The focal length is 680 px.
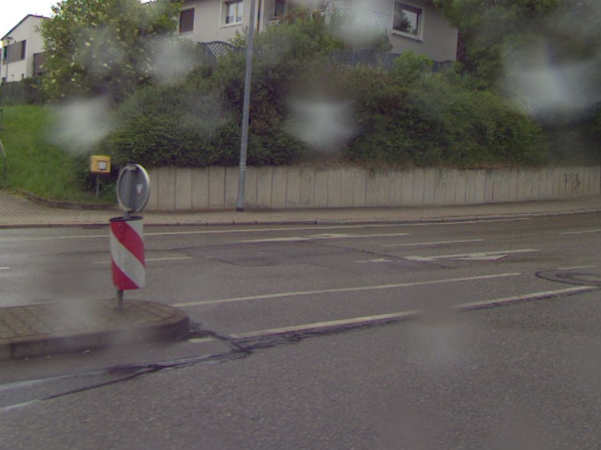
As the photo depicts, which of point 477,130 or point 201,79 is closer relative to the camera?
point 201,79

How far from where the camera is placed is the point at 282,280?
8.27 m

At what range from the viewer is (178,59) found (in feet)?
69.2

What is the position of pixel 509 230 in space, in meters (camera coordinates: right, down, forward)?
(4.46, 0.08, 15.51)

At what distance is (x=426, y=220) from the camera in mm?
17950

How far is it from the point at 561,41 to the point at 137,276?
2833cm

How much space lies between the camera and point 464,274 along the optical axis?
9492 mm

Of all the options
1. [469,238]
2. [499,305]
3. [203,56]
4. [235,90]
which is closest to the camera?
[499,305]

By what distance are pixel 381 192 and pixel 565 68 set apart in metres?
10.9

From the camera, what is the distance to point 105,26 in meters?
19.9

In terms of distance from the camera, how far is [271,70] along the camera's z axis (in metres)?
20.0

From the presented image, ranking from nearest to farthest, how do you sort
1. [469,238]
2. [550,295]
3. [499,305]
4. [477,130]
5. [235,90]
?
[499,305], [550,295], [469,238], [235,90], [477,130]

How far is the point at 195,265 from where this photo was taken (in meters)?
6.02

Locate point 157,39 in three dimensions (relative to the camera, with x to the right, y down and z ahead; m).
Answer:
(-4.81, -6.01, 22.16)

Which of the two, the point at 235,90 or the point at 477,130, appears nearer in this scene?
the point at 235,90

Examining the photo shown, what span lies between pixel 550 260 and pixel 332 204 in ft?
31.5

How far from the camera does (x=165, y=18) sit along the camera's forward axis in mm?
22331

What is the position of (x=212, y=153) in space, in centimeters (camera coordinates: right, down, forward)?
(-253, -196, 1934)

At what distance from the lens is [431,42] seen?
35.9 m

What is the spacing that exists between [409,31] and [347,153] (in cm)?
1497

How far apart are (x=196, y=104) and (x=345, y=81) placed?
16.5 feet

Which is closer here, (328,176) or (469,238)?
(469,238)

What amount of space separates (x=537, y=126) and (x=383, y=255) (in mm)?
18967
